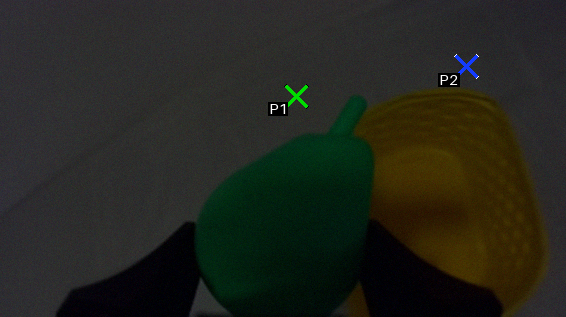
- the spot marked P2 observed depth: 396 millimetres
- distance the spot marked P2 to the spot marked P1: 245 millimetres
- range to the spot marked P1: 442 millimetres
